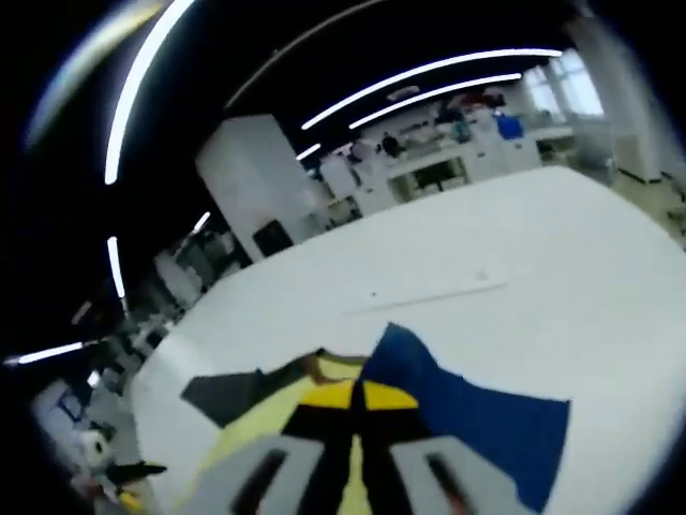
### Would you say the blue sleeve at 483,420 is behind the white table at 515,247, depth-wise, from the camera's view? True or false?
false

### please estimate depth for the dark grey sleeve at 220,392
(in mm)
About 370 millimetres from the camera.

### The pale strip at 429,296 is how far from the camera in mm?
It's roughly 349 millimetres from the lens.

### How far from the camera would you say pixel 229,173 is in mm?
Estimated at 2383 millimetres.

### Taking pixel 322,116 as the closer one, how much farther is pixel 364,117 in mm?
Pixel 364,117 is 991 millimetres farther back.

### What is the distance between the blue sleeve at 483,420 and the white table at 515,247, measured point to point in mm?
Just about 309 millimetres.

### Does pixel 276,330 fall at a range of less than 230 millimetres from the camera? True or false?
false

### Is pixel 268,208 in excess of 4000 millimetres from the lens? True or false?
false

